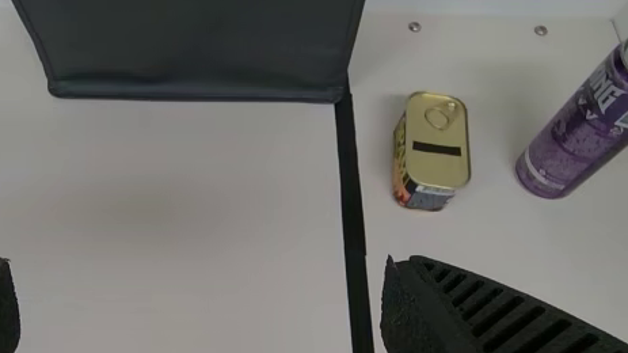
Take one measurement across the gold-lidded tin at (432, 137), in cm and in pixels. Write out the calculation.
Real size ≈ 10.6 cm
Edge pixels: (432, 94), (432, 209)
Size in the image = 209 - 94 = 115 px
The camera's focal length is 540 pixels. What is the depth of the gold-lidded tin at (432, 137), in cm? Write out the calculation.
Depth = focal length * real size / size in the image = 540 * 10.6 / 115 = 49.8 cm
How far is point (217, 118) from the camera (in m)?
0.528
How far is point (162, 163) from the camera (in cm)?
50.5
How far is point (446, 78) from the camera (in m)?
0.555
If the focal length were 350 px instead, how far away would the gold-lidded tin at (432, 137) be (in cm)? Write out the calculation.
Depth = focal length * real size / size in the image = 350 * 10.6 / 115 = 32.3 cm
